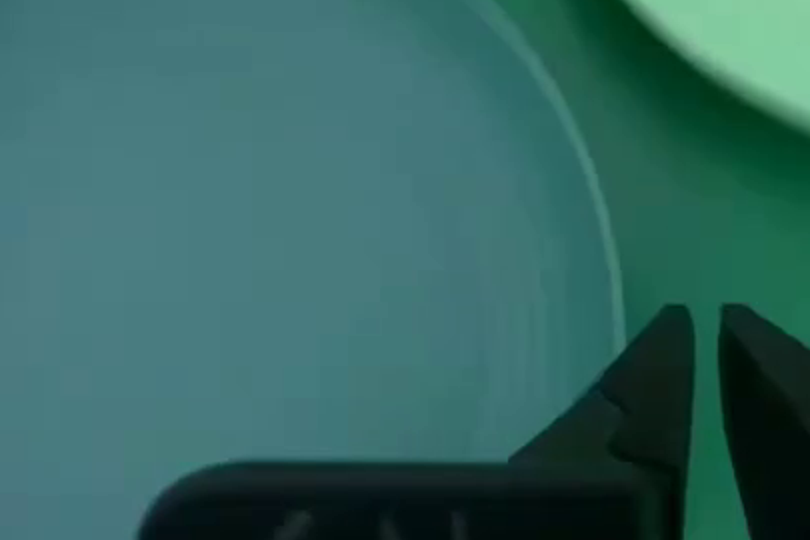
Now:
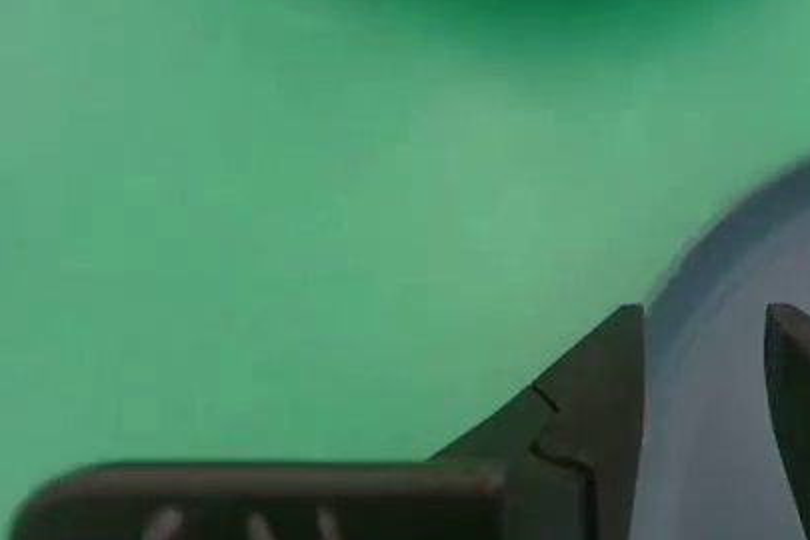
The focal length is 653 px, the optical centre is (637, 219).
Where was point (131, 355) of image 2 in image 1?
hidden
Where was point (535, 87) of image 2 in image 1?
out of view
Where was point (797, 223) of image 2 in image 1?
out of view
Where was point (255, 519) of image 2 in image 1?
on the gripper
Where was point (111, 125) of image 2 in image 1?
[408, 240]
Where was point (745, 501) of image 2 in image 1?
out of view
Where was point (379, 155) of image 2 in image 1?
hidden
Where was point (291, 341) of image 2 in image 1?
hidden
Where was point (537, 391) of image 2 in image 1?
on the gripper
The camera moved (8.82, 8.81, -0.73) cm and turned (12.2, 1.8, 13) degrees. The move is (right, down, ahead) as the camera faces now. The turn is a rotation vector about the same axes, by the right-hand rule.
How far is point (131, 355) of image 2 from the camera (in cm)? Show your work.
Match in image 1: hidden, so can't triangulate
Estimated depth ≈ 16.4 cm
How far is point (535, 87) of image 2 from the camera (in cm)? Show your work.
Match in image 1: out of view, so can't triangulate
Estimated depth ≈ 19.7 cm
